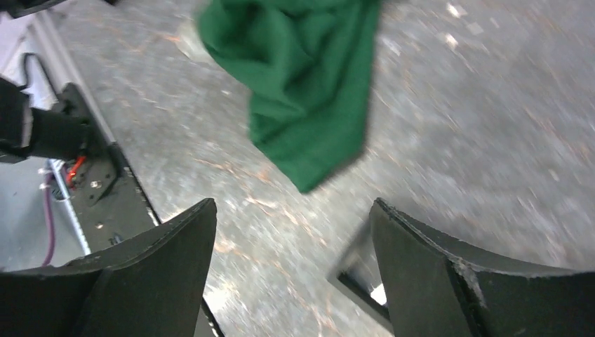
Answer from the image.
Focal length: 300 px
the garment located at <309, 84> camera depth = 253 millimeters
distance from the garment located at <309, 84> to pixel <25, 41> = 610 millimeters
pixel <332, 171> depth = 268 millimeters
